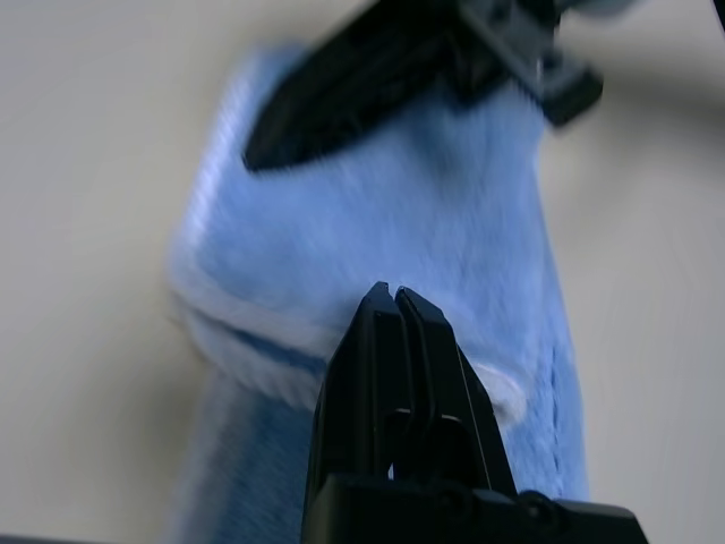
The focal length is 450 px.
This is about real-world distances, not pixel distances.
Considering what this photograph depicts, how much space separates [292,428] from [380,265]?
5.7 cm

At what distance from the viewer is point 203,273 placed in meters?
0.136

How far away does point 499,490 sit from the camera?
71 millimetres

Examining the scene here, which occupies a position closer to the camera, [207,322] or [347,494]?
[347,494]

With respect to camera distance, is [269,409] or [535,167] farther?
[535,167]

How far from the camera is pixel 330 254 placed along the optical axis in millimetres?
145

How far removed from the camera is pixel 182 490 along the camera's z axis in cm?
12.7

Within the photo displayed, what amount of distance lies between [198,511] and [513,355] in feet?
0.322

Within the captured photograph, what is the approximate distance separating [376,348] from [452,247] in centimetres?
7.2

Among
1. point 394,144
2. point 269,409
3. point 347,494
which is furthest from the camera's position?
point 394,144

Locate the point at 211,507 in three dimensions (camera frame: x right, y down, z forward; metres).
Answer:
(-0.039, 0.060, 0.115)

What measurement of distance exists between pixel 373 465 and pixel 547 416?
7.9 centimetres

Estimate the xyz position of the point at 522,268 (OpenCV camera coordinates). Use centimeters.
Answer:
(5.4, -0.2, 15.0)

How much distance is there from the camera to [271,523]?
0.110 meters

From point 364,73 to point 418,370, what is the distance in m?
0.119

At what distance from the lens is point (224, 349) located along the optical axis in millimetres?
131

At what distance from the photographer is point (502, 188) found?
0.167m

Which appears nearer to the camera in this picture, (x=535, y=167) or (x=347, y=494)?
(x=347, y=494)

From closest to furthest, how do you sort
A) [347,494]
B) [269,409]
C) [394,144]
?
[347,494] < [269,409] < [394,144]

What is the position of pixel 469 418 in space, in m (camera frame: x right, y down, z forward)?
(0.019, 0.026, 0.081)

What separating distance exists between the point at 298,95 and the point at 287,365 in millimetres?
95

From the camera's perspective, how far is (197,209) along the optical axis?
0.149 metres

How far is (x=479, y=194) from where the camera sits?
16.4 centimetres
